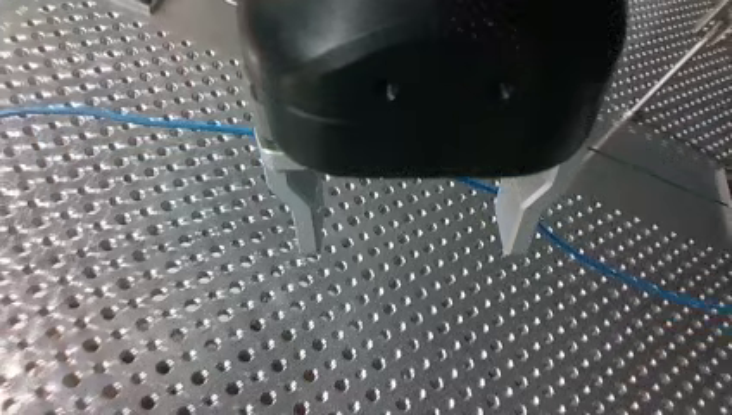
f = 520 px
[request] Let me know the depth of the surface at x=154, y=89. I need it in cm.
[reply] 39.4 cm
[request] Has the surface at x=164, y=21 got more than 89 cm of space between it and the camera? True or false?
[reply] false
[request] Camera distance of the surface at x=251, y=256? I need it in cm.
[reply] 34.5 cm
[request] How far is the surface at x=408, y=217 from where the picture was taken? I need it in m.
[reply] 0.404 m
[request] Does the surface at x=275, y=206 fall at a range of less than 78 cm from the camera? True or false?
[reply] true
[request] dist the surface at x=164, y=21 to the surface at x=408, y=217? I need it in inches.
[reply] 10.1 in
